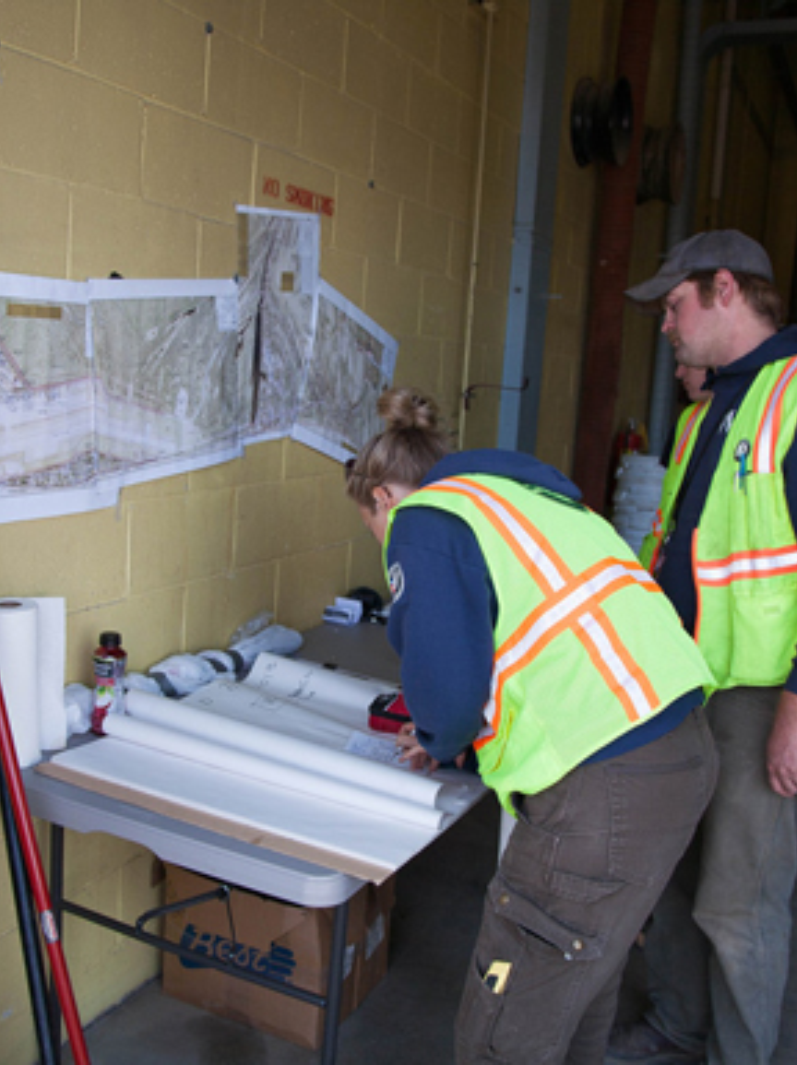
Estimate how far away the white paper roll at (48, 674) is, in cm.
187.5
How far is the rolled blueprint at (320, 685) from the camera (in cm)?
227.1
